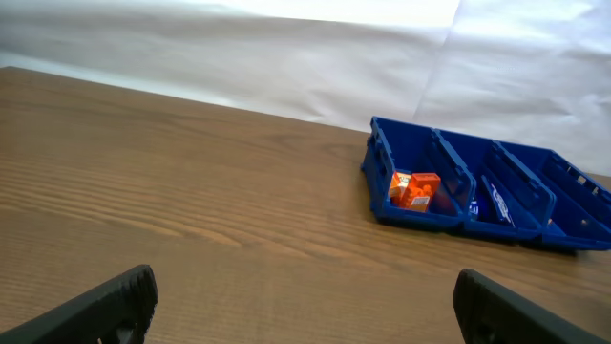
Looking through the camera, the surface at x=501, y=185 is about 0.435 m away.
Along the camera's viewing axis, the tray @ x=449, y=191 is 0.393 m out.
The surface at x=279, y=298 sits 0.280 m from the camera.
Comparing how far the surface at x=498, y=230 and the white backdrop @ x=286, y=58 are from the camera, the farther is the white backdrop @ x=286, y=58.
